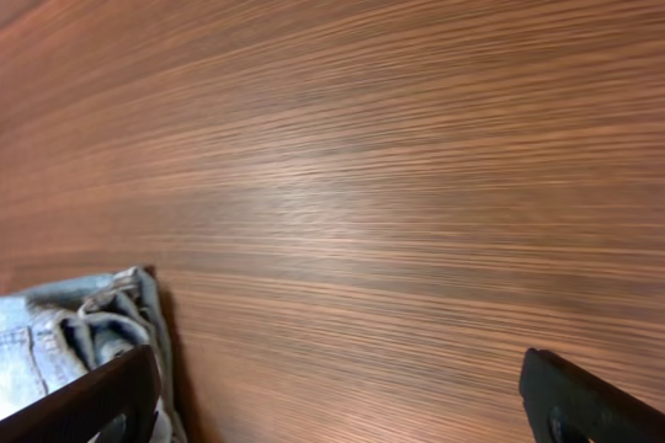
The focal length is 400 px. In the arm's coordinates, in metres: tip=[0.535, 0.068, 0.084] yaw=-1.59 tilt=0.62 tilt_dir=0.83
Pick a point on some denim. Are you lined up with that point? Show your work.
Denim: at (47, 331)
Spot straight below the gripper: (450, 293)
Offset right in the image ≈ -0.247 m
Offset up in the image ≈ -0.043 m
Image right, in the arm's axes = (cos(yaw), sin(yaw)) = (cos(-1.59), sin(-1.59)) = (-0.019, -1.000)
Image up, in the arm's axes = (-sin(yaw), cos(yaw)) = (1.000, -0.019)
Move = offset right × image right + offset up × image up = -0.247 × (-0.019, -1.000) + (-0.043) × (1.000, -0.019) = (-0.038, 0.248) m
Goal = tip + move = (0.535, 0.068) + (-0.038, 0.248) = (0.497, 0.316) m
Length of the move = √((-0.038)² + 0.248²) = 0.251 m
Lined up (within 0.02 m)? 0.251 ≥ 0.02, so no
